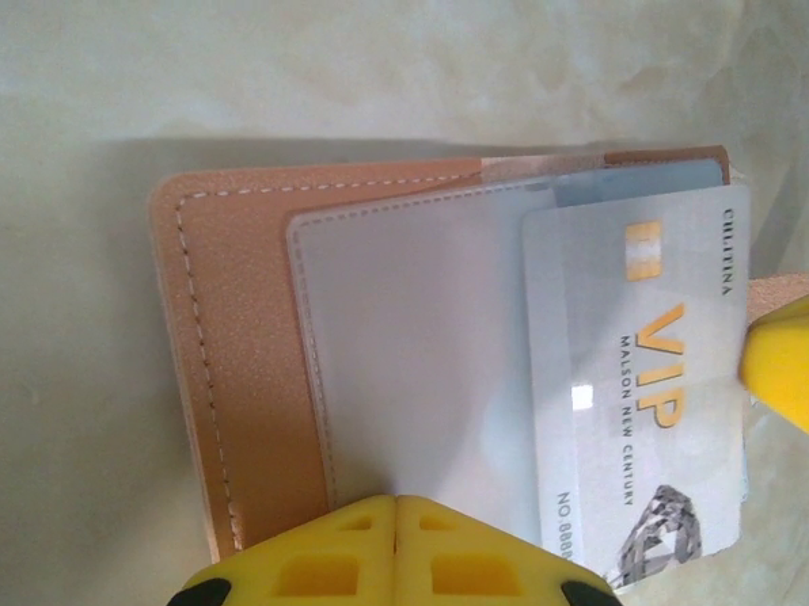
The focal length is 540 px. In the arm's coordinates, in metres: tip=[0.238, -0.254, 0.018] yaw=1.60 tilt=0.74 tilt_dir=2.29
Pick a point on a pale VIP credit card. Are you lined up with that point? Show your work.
Pale VIP credit card: at (638, 281)
Where the gripper would land if lowered straight down: (377, 515)
Error right in the image ~ 0.046 m
Error up in the image ~ 0.044 m
Image right, in the arm's axes = (cos(yaw), sin(yaw)) = (cos(1.60), sin(1.60)) = (-0.029, 1.000)
Image up, in the arm's axes = (-sin(yaw), cos(yaw)) = (-1.000, -0.029)
Move = error right * image right + error up * image up = 0.046 * (-0.029, 1.000) + 0.044 * (-1.000, -0.029) = (-0.045, 0.045) m
Goal = tip + move = (0.238, -0.254) + (-0.045, 0.045) = (0.193, -0.209) m
Length of the move = sqrt((-0.045)**2 + 0.045**2) = 0.064 m
Lined up (within 0.02 m)? 0.064 >= 0.02, so no
